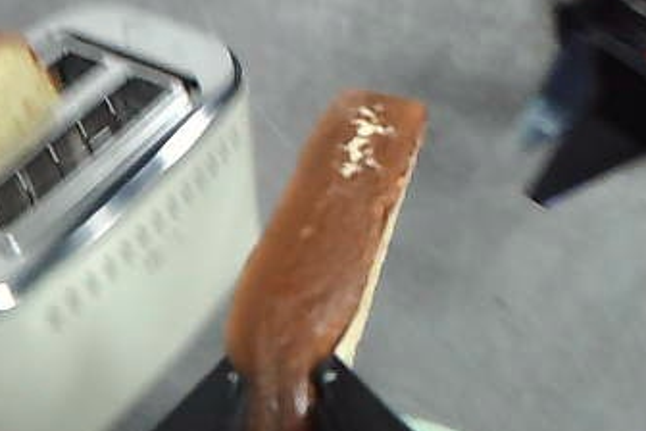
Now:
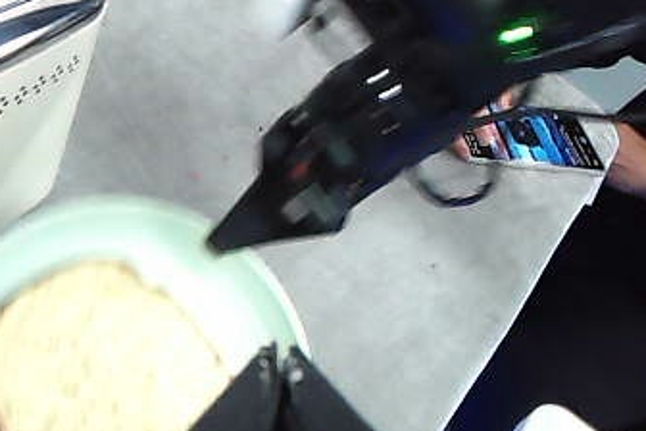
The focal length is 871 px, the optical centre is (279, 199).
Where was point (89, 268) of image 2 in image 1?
hidden
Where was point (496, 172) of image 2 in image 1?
out of view
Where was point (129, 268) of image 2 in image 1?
hidden
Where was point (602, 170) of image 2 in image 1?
out of view
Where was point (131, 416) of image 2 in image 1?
hidden
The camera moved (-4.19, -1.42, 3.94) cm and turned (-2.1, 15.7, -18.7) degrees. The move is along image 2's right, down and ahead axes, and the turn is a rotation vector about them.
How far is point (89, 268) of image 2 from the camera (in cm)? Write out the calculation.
Match in image 1: hidden, so can't triangulate
Depth by eye ≈ 51.3 cm
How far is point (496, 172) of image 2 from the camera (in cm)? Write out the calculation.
Match in image 1: out of view, so can't triangulate
Depth by eye ≈ 79.4 cm
